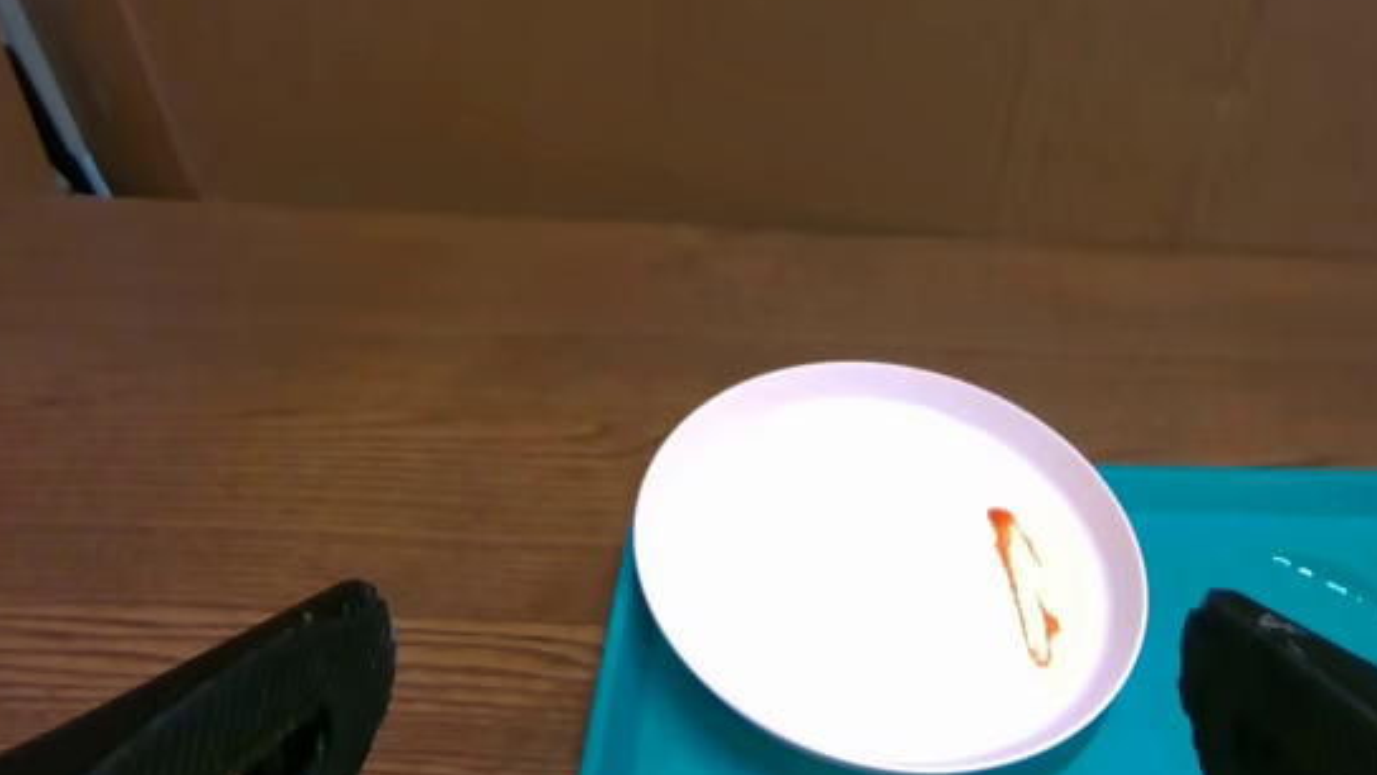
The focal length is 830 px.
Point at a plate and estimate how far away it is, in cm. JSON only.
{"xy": [889, 558], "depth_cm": 31.9}
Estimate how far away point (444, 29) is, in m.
0.561
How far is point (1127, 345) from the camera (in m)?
0.491
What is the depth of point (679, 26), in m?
0.554
